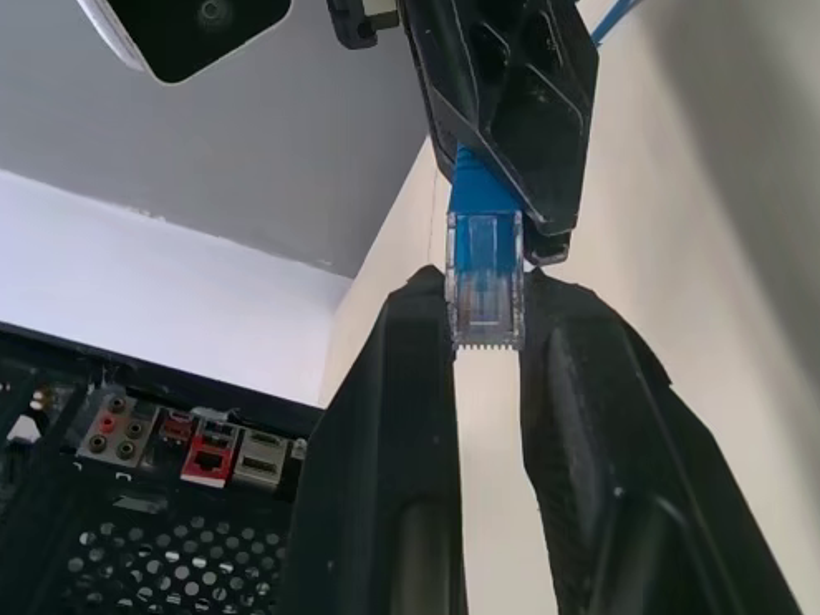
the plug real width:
0.4 inches
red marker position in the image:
red marker not visible
